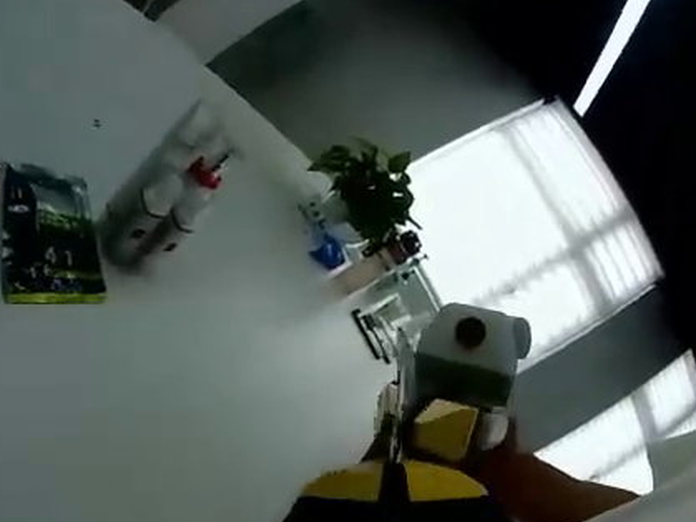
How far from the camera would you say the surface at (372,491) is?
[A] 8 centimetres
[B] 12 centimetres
A
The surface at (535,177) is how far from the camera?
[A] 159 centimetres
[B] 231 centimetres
B
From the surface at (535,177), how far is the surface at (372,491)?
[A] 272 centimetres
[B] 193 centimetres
A
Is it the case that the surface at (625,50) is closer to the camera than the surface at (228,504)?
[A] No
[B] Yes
A
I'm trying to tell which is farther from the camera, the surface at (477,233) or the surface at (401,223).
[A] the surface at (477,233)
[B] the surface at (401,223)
A
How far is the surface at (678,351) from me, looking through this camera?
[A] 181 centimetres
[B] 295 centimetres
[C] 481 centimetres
A
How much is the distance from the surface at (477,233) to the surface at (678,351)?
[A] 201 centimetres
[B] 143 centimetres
A
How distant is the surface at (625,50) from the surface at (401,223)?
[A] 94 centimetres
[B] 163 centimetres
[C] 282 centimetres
B
